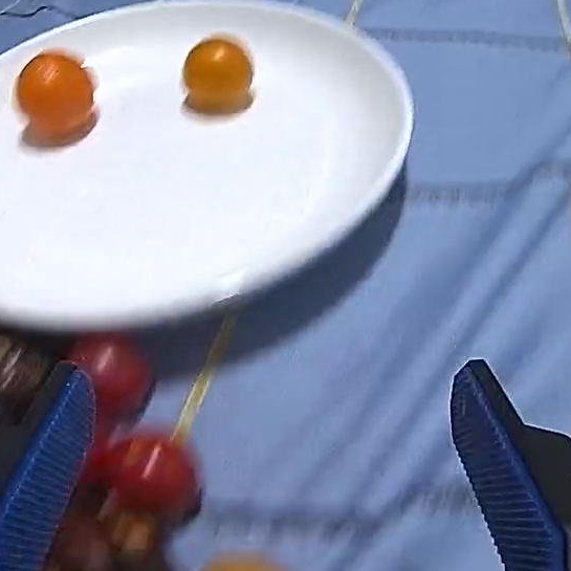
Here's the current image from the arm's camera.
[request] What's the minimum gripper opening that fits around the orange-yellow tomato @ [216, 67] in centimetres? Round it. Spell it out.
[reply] four centimetres
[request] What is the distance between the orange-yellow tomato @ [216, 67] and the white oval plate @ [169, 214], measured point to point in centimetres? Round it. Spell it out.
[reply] nine centimetres
